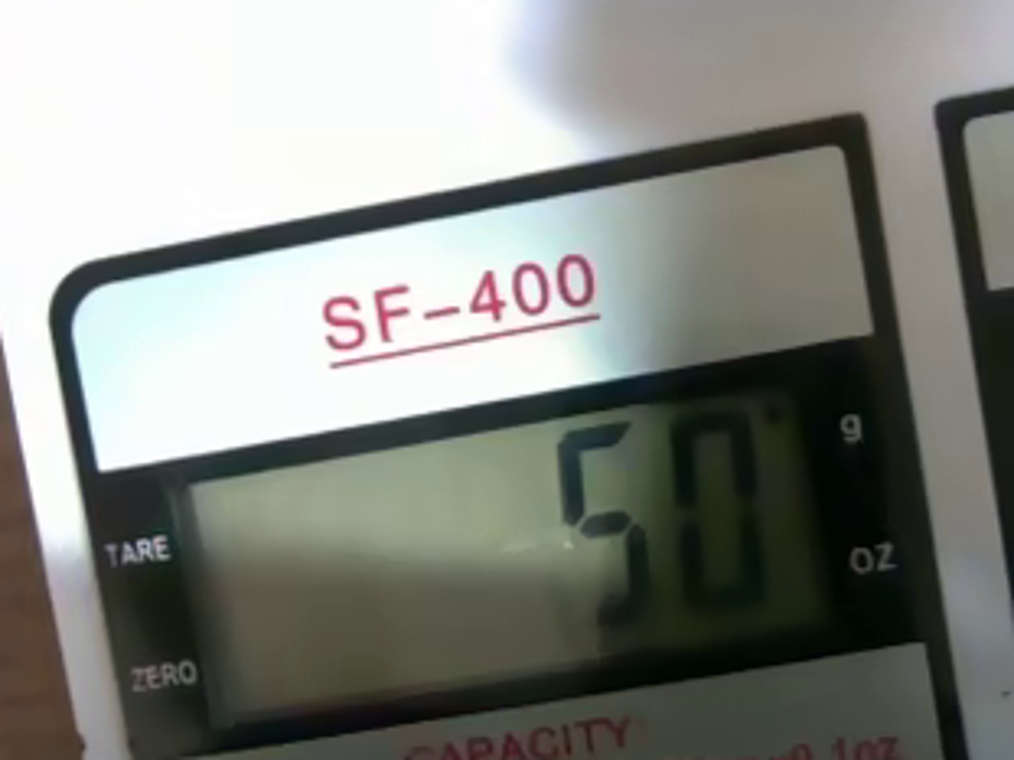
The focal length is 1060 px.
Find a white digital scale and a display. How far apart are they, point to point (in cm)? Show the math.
White digital scale: pixel (855, 393), depth: about 8.6 cm
Display: pixel (578, 539), depth: about 8.7 cm
Difference across the image: about 2.5 cm
Depth difference = 8.7 - 8.6 = 0.1 cm
Straight-line distance = sqrt(difference across the image^2 + depth difference^2) = sqrt(2.5^2 + 0.1^2) = 2.5 cm
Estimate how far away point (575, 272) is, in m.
0.086
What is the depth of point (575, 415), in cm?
8.7
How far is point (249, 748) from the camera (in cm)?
8.9
